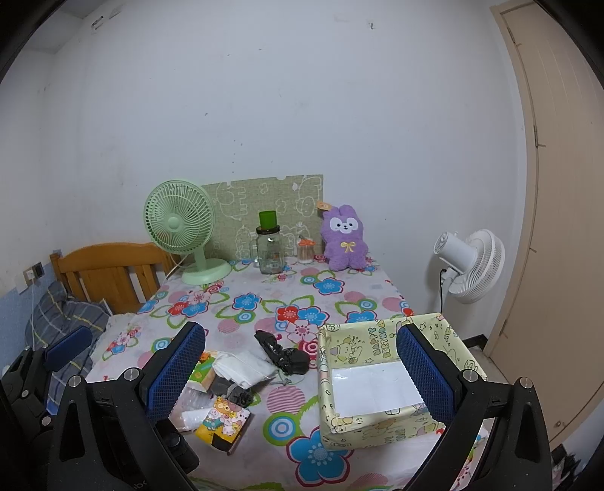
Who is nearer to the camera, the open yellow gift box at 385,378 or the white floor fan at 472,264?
open yellow gift box
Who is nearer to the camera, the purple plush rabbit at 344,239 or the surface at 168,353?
surface at 168,353
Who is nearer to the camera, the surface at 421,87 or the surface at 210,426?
surface at 210,426
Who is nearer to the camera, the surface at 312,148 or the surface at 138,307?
surface at 312,148
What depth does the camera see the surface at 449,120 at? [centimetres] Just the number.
65.2
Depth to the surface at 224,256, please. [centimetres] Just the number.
83.8
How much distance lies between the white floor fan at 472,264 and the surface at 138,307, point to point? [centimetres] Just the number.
139.4
